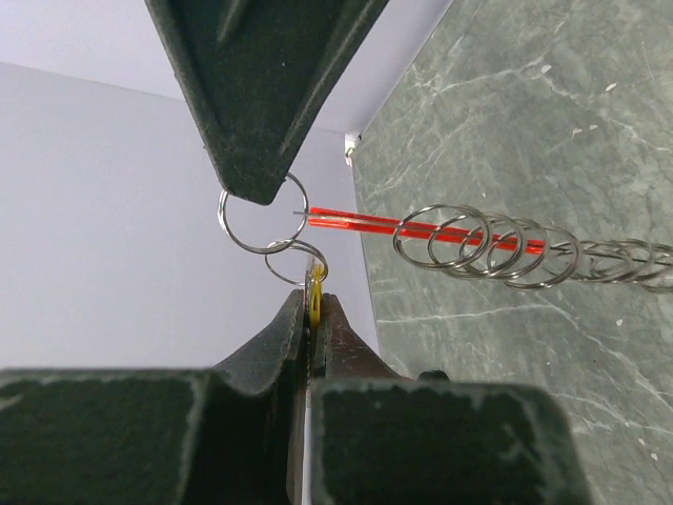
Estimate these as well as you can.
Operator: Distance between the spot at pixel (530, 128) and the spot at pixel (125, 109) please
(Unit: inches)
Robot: 23.1
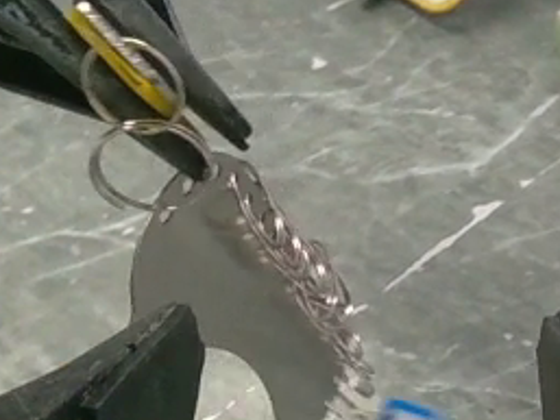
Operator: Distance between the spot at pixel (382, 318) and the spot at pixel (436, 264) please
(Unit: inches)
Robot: 1.9
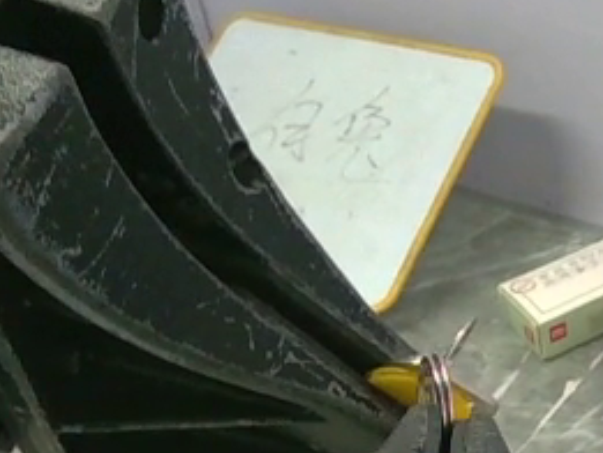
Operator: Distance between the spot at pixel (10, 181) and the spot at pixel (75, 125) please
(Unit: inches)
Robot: 0.5
